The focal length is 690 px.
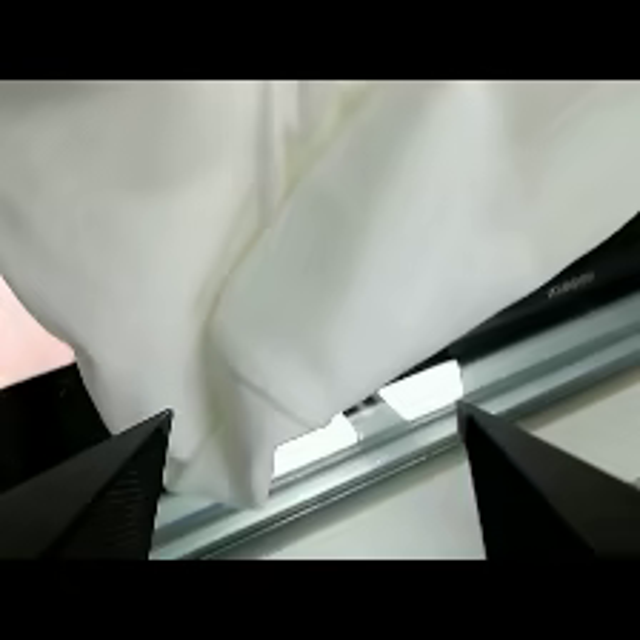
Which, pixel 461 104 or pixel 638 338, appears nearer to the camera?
pixel 461 104

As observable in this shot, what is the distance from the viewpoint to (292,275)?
0.838 ft

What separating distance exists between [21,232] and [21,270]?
0.013 m

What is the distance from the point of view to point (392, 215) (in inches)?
9.99

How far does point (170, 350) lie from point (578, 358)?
0.690 ft

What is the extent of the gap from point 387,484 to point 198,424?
10.5 cm

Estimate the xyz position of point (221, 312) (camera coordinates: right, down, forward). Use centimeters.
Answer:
(-2.8, -0.7, 25.3)

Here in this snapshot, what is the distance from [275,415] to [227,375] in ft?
0.082

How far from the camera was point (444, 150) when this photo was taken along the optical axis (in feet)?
0.831

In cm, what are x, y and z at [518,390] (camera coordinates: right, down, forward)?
(10.8, 2.9, 33.8)

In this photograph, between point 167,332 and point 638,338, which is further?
point 638,338

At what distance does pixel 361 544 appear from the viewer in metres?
0.326

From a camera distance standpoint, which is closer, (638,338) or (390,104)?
(390,104)

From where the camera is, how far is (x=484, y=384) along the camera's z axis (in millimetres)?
329

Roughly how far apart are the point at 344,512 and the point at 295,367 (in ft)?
0.311

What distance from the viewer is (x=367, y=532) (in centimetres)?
32.5

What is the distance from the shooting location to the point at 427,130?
9.78 inches

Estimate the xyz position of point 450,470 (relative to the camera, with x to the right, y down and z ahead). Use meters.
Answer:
(0.073, 0.068, 0.333)

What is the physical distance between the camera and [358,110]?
24.7 centimetres

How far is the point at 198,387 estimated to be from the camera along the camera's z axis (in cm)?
26.1

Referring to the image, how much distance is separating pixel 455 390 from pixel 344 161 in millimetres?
130
